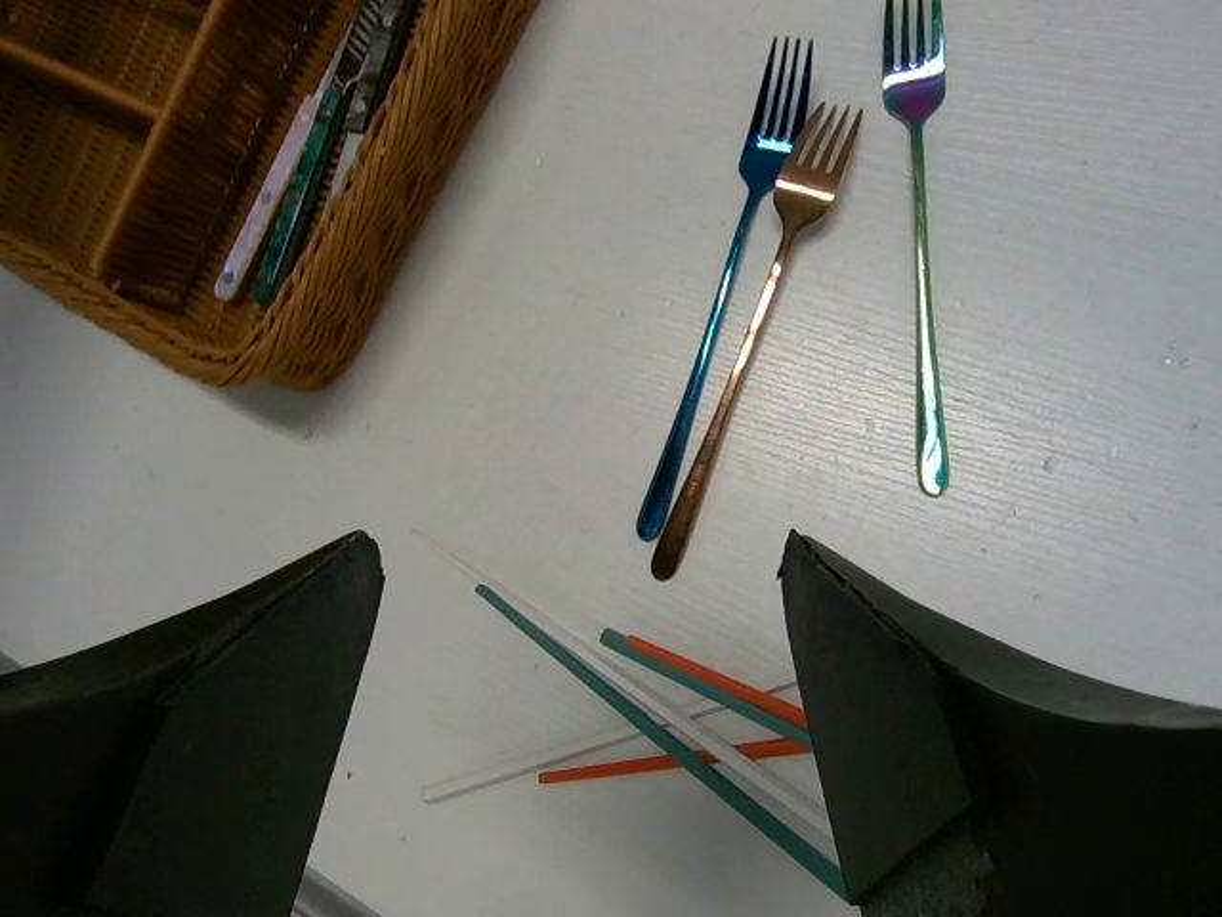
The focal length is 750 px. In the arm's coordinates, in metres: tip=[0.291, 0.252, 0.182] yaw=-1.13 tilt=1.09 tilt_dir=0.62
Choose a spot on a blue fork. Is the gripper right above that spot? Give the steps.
Blue fork: pixel (718, 318)
Spot straight below the gripper: (731, 579)
Error right in the image ≈ -0.002 m
Error up in the image ≈ 0.108 m
Image right, in the arm's axes = (cos(yaw), sin(yaw)) = (cos(-1.13), sin(-1.13)) = (0.427, -0.904)
Image up, in the arm's axes = (-sin(yaw), cos(yaw)) = (0.904, 0.427)
Move = error right × image right + error up × image up = -0.002 × (0.427, -0.904) + 0.108 × (0.904, 0.427) = (0.097, 0.048) m
New position = tip + move = (0.291, 0.252) + (0.097, 0.048) = (0.388, 0.300) m
Distance to move = √(0.097² + 0.048²) = 0.108 m
Lined up (within 0.02 m)? 0.108 ≥ 0.02, so no
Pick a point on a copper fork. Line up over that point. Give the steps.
Copper fork: pixel (745, 362)
Spot straight below the gripper: (731, 579)
Error right in the image ≈ 0.009 m
Error up in the image ≈ 0.089 m
Image right, in the arm's axes = (cos(yaw), sin(yaw)) = (cos(-1.13), sin(-1.13)) = (0.427, -0.904)
Image up, in the arm's axes = (-sin(yaw), cos(yaw)) = (0.904, 0.427)
Move = error right × image right + error up × image up = 0.009 × (0.427, -0.904) + 0.089 × (0.904, 0.427) = (0.084, 0.030) m
New position = tip + move = (0.291, 0.252) + (0.084, 0.030) = (0.375, 0.282) m
Distance to move = √(0.084² + 0.030²) = 0.089 m
Lined up before moving (within 0.02 m)? 0.089 ≥ 0.02, so no
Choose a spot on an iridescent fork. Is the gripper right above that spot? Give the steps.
Iridescent fork: pixel (925, 270)
Spot straight below the gripper: (731, 579)
Error right in the image ≈ 0.080 m
Error up in the image ≈ 0.119 m
Image right, in the arm's axes = (cos(yaw), sin(yaw)) = (cos(-1.13), sin(-1.13)) = (0.427, -0.904)
Image up, in the arm's axes = (-sin(yaw), cos(yaw)) = (0.904, 0.427)
Move = error right × image right + error up × image up = 0.080 × (0.427, -0.904) + 0.119 × (0.904, 0.427) = (0.142, -0.022) m
New position = tip + move = (0.291, 0.252) + (0.142, -0.022) = (0.433, 0.230) m
Distance to move = √(0.142² + (-0.022)²) = 0.144 m
Lined up (within 0.02 m)? 0.144 ≥ 0.02, so no
